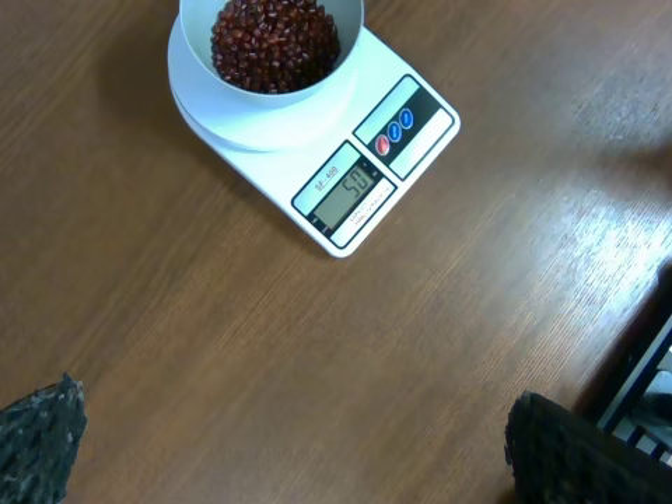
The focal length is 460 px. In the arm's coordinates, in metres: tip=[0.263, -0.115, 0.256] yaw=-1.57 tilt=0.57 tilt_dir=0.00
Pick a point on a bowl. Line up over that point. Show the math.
Bowl: pixel (200, 44)
Going straight down, the gripper lands at: (300, 333)
Error right in the picture ≈ -0.073 m
Error up in the picture ≈ 0.205 m
Picture right, in the arm's axes = (cos(yaw), sin(yaw)) = (cos(-1.57), sin(-1.57)) = (0.001, -1.000)
Picture up, in the arm's axes = (-sin(yaw), cos(yaw)) = (1.000, 0.001)
Move = error right × picture right + error up × picture up = -0.073 × (0.001, -1.000) + 0.205 × (1.000, 0.001) = (0.205, 0.073) m
New position = tip + move = (0.263, -0.115) + (0.205, 0.073) = (0.468, -0.042) m
Length of the move = √(0.205² + 0.073²) = 0.218 m
Already lined up (within 0.02 m)? 0.218 ≥ 0.02, so no
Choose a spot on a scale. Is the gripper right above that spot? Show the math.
Scale: pixel (332, 153)
Going straight down, the gripper lands at: (300, 333)
Error right in the picture ≈ 0.023 m
Error up in the picture ≈ 0.139 m
Picture right, in the arm's axes = (cos(yaw), sin(yaw)) = (cos(-1.57), sin(-1.57)) = (0.001, -1.000)
Picture up, in the arm's axes = (-sin(yaw), cos(yaw)) = (1.000, 0.001)
Move = error right × picture right + error up × picture up = 0.023 × (0.001, -1.000) + 0.139 × (1.000, 0.001) = (0.139, -0.023) m
New position = tip + move = (0.263, -0.115) + (0.139, -0.023) = (0.402, -0.138) m
Length of the move = √(0.139² + (-0.023)²) = 0.141 m
Lined up (within 0.02 m)? 0.141 ≥ 0.02, so no
